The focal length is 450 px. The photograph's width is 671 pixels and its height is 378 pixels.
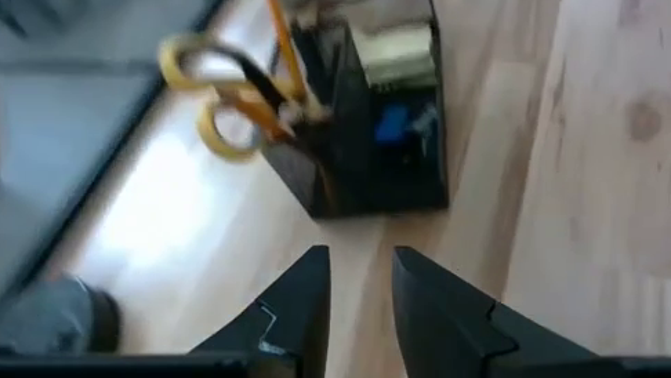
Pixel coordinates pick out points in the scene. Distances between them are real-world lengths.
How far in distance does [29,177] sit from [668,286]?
2732 mm

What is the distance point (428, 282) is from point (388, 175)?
24.9 centimetres

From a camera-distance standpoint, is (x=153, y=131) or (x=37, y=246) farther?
(x=153, y=131)

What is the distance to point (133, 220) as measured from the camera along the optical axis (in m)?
0.425

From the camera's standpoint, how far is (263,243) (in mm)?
354

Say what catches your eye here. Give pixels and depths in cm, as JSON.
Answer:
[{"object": "thin orange pencil", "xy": [283, 36], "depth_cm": 30.3}]

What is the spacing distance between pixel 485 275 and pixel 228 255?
196mm

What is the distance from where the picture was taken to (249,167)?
1.336 ft

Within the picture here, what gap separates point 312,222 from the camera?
348 millimetres

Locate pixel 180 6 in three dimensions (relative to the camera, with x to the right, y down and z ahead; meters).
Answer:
(-0.978, -1.150, 2.787)

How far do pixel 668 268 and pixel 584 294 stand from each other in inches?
1.81

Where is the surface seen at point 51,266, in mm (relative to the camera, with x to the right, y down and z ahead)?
(-277, 76, 428)

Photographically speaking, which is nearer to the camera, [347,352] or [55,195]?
[347,352]

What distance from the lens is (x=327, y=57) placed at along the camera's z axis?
0.312 meters

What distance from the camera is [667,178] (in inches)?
10.77

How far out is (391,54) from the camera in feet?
1.358

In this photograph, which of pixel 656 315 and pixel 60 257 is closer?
pixel 656 315

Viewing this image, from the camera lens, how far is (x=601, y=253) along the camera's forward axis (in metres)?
0.263
